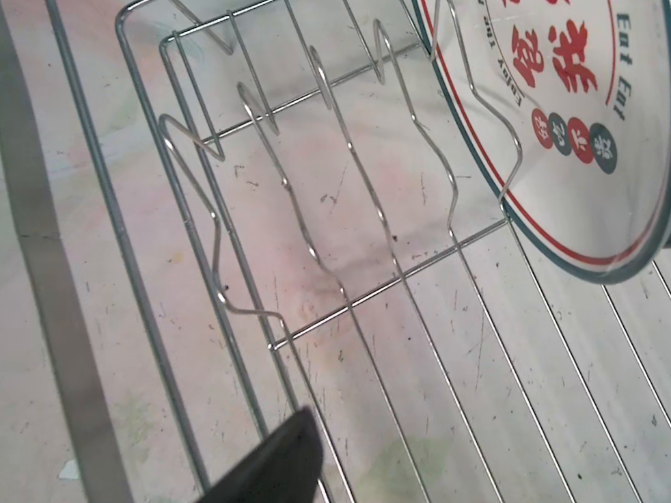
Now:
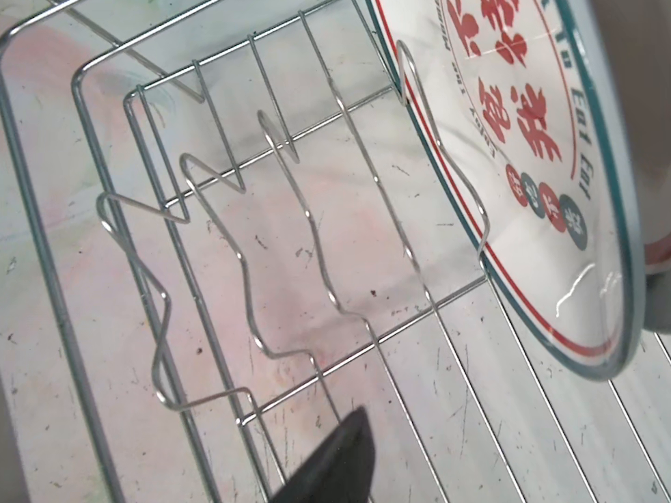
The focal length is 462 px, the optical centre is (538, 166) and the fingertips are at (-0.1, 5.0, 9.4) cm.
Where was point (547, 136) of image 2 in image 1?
[584, 68]
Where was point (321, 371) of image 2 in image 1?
[348, 303]
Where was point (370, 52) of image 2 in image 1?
[397, 12]
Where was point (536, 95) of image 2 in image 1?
[577, 29]
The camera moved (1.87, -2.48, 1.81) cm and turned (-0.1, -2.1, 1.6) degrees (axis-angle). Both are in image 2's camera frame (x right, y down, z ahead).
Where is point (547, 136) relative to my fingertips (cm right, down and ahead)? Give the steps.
Match in image 1: (584, 68)
Lens distortion: small
Without the rotation = (584, 68) rotated by (0.1, 2.1, -1.6) degrees = (598, 65)
Shift in y = 65 − 136 = -71 px
Pixels from centre = 65 − 166 = -101 px
Depth = (focal length × move down − pixels from centre × move ahead) / shift = (462 × (-2.48) − (-101) × 1.81) / (-71) = (-1145.76 − (-182.81)) / (-71) = -962.95 / (-71) = 13.6 cm
Right of the camera = (x − centre x) × depth / focal length = (547 − 538) × 13.6 / 462 = 0.3 cm
Down from the camera = (y − centre y) × depth / focal length = (136 − 166) × 13.6 / 462 = -0.9 cm
Offset = (right, down, depth) − fingertips = (0.3, -0.9, 13.6) − (-0.1, 5.0, 9.4) = (0.4, -5.9, 4.2) cm
Is that point where the fingertips would close? no
